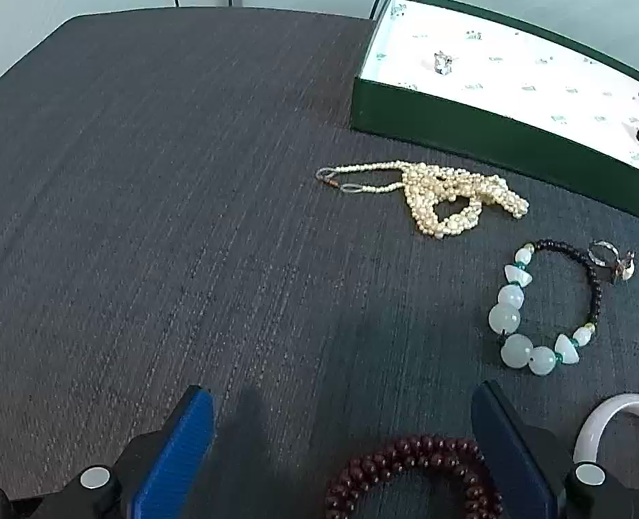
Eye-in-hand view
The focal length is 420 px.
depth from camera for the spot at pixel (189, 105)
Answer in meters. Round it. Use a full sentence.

In this image, the depth of the spot at pixel (189, 105) is roughly 0.25 meters.

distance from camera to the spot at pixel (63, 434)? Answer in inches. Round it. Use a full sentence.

The distance between the lens and the spot at pixel (63, 434) is 5 inches.

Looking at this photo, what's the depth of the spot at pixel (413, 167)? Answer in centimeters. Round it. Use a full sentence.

From the viewpoint of this photo, the spot at pixel (413, 167) is 22 centimeters away.

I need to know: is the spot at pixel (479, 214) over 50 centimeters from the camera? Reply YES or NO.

NO

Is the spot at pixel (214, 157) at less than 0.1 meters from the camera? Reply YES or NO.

NO

